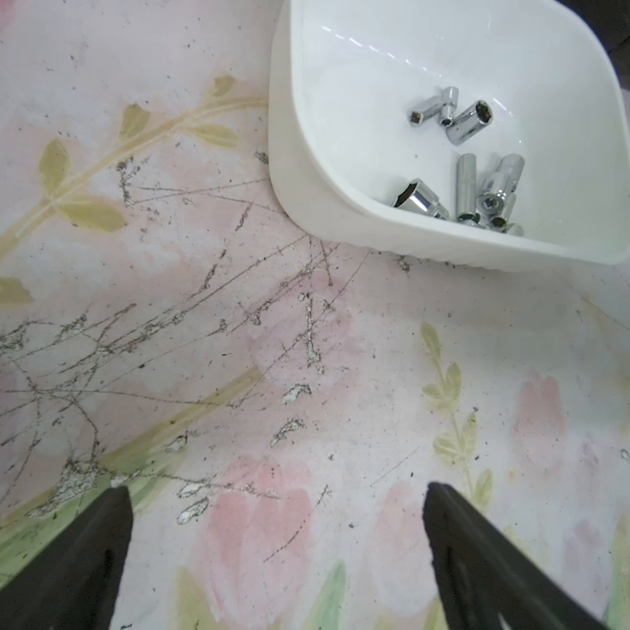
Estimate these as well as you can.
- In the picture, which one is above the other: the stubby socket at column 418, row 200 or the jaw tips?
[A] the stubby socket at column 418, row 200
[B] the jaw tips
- A
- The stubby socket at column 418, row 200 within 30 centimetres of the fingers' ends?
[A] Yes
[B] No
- A
